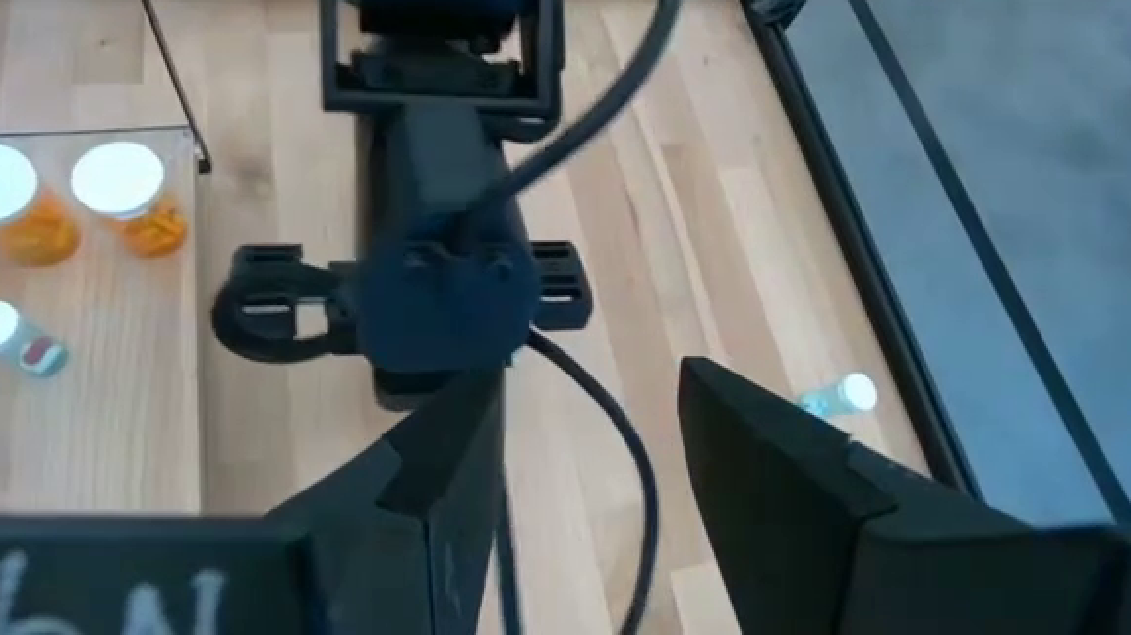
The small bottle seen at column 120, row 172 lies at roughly 35 centimetres from the camera.
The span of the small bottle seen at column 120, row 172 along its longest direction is 7 centimetres.
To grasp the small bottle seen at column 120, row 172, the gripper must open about 4 centimetres.
